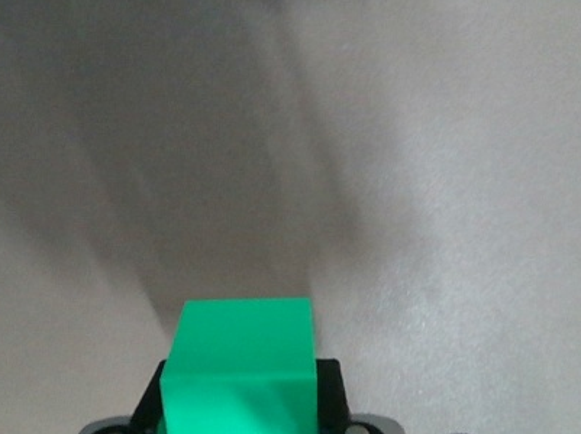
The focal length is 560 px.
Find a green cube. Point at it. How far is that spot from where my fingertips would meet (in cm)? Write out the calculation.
Where the fingertips would meet: at (249, 388), depth ≈ 16.4 cm
Green cube: at (239, 381), depth ≈ 12.4 cm
Ahead = object depth - fingertip depth = 12.4 - 16.4 = -4.0 cm
Right of the fingertips ≈ 0.1 cm
Down from the fingertips ≈ -1.6 cm
Total distance = √(ahead² + right² + down²) = √((-4.0)² + 0.1² + (-1.6)²) = 4.3 cm
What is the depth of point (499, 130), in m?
0.169
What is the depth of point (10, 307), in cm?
18.7
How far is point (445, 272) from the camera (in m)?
0.177
